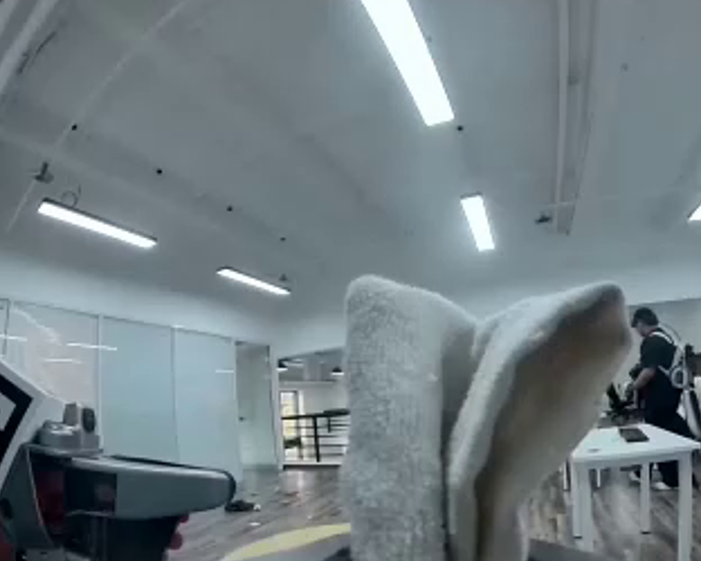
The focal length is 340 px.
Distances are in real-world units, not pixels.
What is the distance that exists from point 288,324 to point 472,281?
349.2 cm

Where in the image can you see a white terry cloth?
[434, 508]

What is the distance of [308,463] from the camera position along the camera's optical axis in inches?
214.94

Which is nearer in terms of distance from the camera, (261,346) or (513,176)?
(513,176)

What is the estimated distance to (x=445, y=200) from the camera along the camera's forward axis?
4446mm

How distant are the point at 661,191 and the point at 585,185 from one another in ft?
3.738

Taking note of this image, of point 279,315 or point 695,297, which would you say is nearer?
point 695,297

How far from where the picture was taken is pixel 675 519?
1.285m

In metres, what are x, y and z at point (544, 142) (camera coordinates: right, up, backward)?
(1.949, 1.562, -3.229)

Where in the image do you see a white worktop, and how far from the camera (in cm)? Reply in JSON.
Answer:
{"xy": [627, 452], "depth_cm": 105.3}

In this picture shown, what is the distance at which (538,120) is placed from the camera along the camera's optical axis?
2.990 metres

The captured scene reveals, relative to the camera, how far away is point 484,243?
12.634 ft

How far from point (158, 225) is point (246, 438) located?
388.8 cm

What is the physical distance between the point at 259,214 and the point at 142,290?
1.940 meters

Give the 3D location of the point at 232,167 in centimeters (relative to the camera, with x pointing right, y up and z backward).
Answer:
(-134.3, 130.1, -396.5)

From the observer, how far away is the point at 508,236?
16.526 feet

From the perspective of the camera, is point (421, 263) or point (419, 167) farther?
point (421, 263)

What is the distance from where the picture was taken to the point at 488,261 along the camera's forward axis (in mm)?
5107

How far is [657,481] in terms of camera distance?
2.046 m
